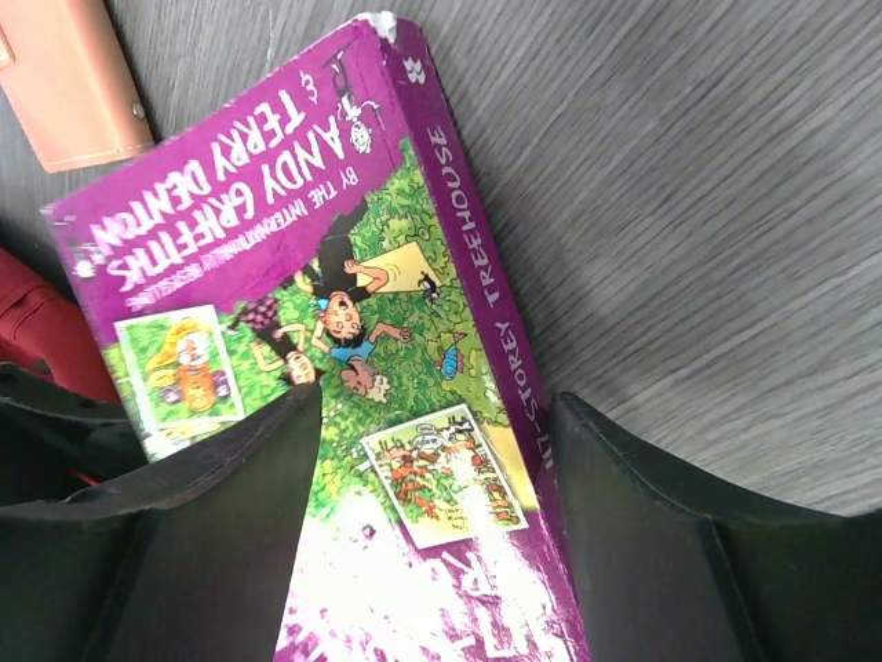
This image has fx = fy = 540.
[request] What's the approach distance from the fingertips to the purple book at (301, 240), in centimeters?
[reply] The purple book at (301, 240) is 3 centimeters ahead.
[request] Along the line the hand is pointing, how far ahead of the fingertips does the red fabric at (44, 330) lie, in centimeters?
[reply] About 10 centimeters along the axis.
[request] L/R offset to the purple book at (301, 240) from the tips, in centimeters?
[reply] Roughly 4 centimeters left.
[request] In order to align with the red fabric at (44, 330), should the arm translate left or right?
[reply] It's left for the red fabric at (44, 330).
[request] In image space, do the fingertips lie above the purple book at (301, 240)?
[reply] No.
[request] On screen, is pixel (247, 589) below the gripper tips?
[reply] Yes.
